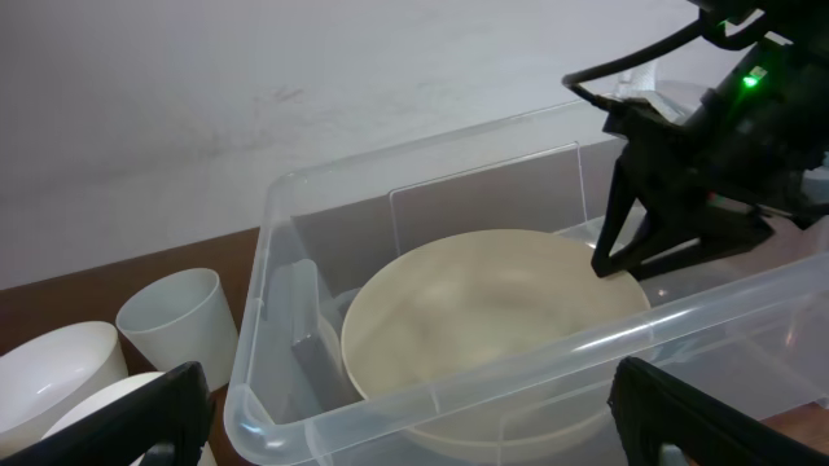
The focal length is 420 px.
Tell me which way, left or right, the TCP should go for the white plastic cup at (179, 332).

left

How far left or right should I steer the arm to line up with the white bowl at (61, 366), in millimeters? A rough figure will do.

315 to the left

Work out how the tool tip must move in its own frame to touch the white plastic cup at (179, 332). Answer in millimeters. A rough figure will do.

168 to the left; 121 down; 165 forward

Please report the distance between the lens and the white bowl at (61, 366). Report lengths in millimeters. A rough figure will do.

369

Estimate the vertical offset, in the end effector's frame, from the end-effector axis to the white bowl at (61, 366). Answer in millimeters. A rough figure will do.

196 down

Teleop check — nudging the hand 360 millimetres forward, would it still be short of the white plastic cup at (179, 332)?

no

